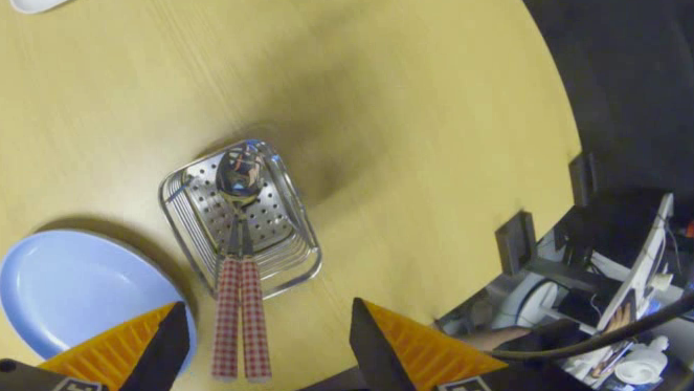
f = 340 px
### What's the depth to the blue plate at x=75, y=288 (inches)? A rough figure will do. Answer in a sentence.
The z-distance from the camera to the blue plate at x=75, y=288 is 9 in.

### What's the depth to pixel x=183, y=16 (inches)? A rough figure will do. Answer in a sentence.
The z-distance from the camera to pixel x=183, y=16 is 10 in.

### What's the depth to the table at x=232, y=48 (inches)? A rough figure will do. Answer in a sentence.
The z-distance from the camera to the table at x=232, y=48 is 10 in.

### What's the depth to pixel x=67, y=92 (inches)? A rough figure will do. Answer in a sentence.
The z-distance from the camera to pixel x=67, y=92 is 8 in.

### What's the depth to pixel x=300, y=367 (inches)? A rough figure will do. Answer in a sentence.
The z-distance from the camera to pixel x=300, y=367 is 13 in.

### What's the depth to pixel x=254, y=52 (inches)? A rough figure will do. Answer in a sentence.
The z-distance from the camera to pixel x=254, y=52 is 11 in.

